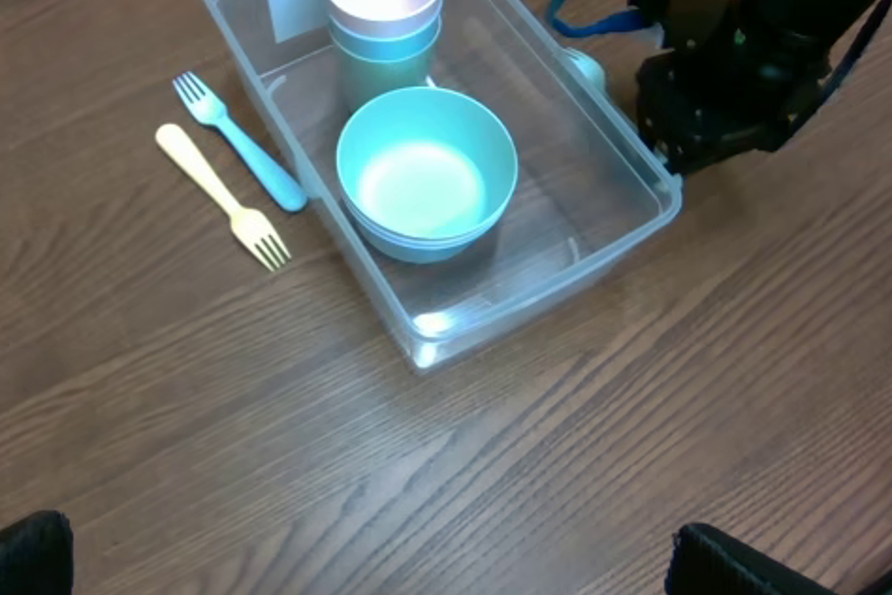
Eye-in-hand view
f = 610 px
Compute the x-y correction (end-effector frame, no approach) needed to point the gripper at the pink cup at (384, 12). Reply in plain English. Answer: That's 7 mm right and 81 mm up.
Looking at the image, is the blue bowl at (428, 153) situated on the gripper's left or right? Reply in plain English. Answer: The blue bowl at (428, 153)? right.
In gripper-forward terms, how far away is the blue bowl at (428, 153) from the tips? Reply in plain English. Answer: 395 mm forward.
